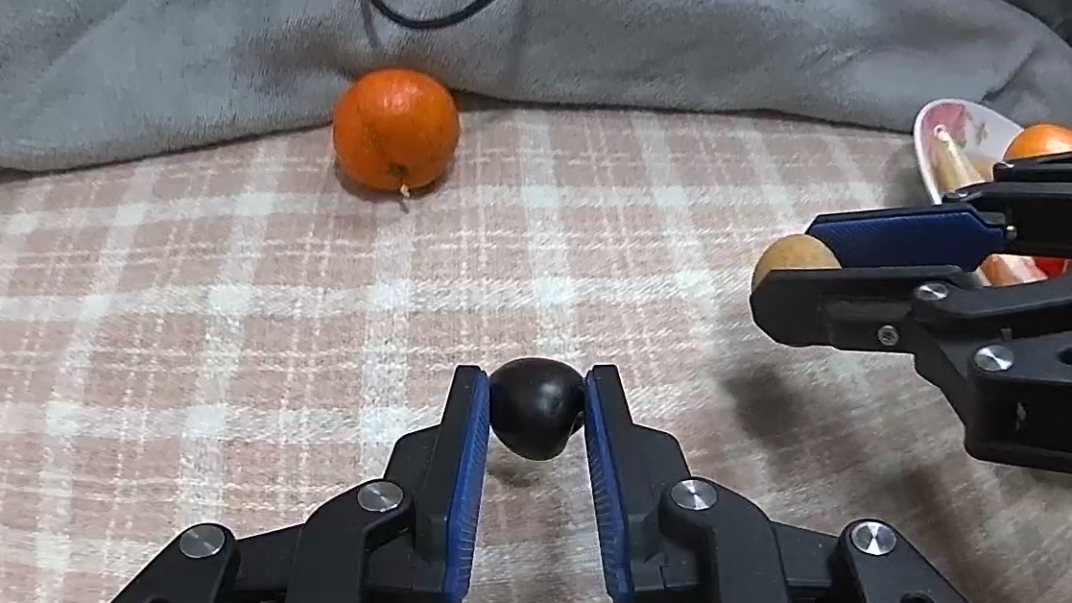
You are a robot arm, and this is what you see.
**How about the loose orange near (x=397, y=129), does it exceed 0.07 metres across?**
No.

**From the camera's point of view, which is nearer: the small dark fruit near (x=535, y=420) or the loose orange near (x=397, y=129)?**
The small dark fruit.

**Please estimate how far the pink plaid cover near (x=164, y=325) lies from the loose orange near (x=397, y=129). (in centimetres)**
9.2 centimetres.

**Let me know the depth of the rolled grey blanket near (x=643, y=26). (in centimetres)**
21.3 centimetres.

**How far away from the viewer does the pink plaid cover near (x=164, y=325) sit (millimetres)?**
147 millimetres.

